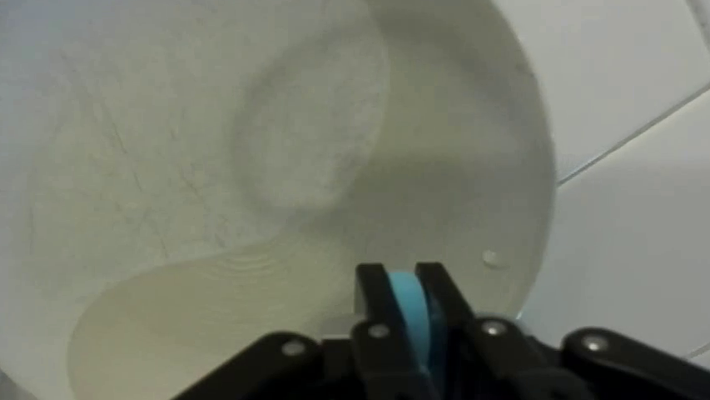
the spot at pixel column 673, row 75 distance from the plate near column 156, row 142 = 18.8 cm
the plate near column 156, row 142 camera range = 21.8 cm
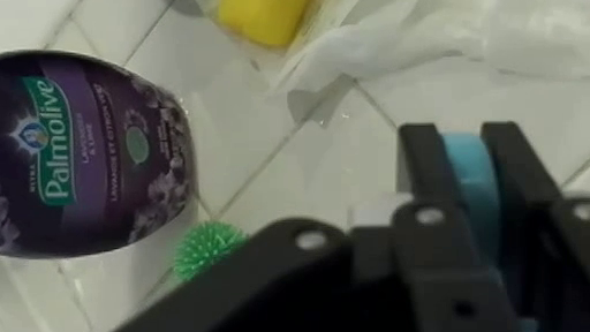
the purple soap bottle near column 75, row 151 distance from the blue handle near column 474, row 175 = 27.9 cm
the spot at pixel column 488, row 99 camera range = 37.7 cm
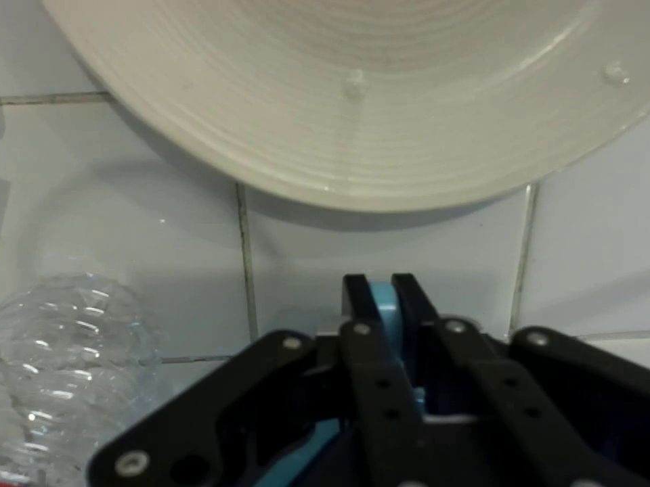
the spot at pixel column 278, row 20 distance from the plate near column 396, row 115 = 4.8 cm
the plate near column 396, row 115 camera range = 16.4 cm
